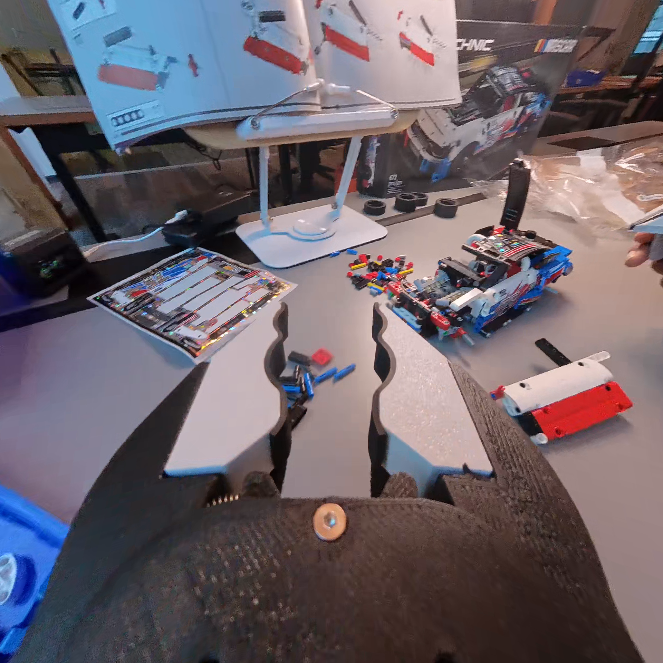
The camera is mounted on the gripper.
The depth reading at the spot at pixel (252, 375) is 3.5 inches.
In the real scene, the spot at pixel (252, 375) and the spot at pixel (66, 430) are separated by 9.4 inches, point to point.
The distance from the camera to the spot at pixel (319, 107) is 12.7 inches.
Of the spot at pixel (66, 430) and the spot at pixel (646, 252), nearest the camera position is the spot at pixel (66, 430).
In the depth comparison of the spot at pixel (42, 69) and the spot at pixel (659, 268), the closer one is the spot at pixel (659, 268).
